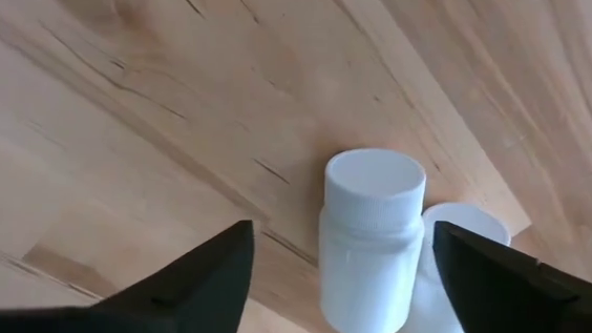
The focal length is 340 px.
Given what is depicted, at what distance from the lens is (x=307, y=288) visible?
0.578ft

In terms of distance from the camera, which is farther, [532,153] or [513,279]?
[532,153]

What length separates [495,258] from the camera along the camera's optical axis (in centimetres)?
7.4

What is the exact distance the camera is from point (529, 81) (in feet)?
0.432

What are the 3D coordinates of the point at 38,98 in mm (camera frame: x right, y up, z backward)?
(-86, 23, -120)

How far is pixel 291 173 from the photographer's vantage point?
5.60 inches

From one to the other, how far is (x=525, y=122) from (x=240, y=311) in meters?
0.136

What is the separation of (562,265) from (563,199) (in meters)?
0.053

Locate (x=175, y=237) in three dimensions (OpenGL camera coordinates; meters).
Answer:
(-0.053, -0.031, -0.152)

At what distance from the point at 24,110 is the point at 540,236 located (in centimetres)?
23.8

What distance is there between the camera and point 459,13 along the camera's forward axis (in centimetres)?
11.7

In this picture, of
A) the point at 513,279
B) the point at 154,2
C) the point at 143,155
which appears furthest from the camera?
the point at 143,155

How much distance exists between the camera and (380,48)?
121 millimetres

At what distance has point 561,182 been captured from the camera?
6.22 inches

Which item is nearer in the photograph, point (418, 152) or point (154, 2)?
point (154, 2)

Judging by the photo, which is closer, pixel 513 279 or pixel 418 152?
pixel 513 279

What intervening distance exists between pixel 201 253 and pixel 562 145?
161 millimetres

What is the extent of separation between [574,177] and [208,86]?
0.569 feet

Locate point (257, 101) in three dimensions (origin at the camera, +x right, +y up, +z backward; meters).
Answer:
(-0.014, 0.024, -0.127)

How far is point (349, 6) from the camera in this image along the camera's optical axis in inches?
4.47

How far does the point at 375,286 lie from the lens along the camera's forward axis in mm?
122

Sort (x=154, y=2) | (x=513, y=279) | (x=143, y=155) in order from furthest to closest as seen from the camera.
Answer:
1. (x=143, y=155)
2. (x=154, y=2)
3. (x=513, y=279)

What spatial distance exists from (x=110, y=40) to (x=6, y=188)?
73 mm
